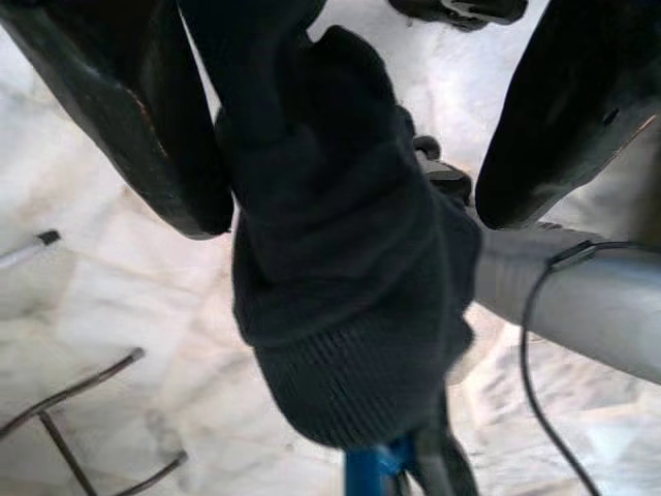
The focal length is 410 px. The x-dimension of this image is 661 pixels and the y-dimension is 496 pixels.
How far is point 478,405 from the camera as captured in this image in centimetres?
110.0

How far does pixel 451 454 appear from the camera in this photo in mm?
155

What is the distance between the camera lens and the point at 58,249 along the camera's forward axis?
85.3 cm

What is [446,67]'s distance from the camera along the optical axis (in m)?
0.748

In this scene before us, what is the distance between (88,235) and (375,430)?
0.926m

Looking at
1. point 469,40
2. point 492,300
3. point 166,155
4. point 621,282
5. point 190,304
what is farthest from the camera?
point 190,304

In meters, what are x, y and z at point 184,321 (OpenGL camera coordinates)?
(-0.346, -0.158, -0.953)

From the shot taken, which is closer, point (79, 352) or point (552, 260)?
point (552, 260)

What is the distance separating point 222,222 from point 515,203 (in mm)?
66

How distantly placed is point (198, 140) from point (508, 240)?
29.3 centimetres

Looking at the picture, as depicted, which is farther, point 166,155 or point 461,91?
point 461,91

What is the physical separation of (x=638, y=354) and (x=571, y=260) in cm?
6.8

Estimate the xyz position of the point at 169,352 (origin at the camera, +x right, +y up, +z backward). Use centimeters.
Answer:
(-39.3, -23.8, -98.5)

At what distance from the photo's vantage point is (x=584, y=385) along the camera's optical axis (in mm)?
1140

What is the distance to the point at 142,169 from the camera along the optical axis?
0.068m

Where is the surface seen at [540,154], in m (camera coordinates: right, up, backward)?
(0.038, 0.018, -0.076)

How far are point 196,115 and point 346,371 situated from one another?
0.054 meters

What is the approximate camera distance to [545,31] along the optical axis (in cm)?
7.2

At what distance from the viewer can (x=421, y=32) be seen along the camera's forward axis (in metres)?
0.722

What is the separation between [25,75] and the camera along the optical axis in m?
0.699

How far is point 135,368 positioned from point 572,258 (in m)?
1.002

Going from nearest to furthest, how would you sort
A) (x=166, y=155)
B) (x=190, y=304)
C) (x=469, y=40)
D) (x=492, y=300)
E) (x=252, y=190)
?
(x=166, y=155) < (x=252, y=190) < (x=492, y=300) < (x=469, y=40) < (x=190, y=304)
